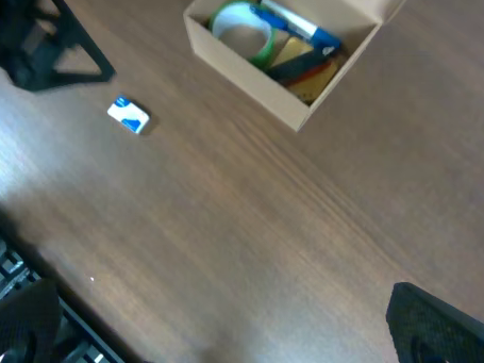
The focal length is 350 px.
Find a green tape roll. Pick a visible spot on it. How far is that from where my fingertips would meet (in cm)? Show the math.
Where the fingertips would meet: pixel (224, 297), depth ≈ 9.5 cm
Green tape roll: pixel (234, 16), depth ≈ 48.6 cm
Forward = object depth - fingertip depth = 48.6 - 9.5 = 39.1 cm
Right of the fingertips ≈ 1.3 cm
Down from the fingertips ≈ -25.2 cm
Straight-line distance = √(forward² + right² + down²) = √(39.1² + 1.3² + (-25.2)²) = 46.5 cm
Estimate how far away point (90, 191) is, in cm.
49.0
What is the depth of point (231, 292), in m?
0.462
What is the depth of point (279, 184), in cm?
47.9
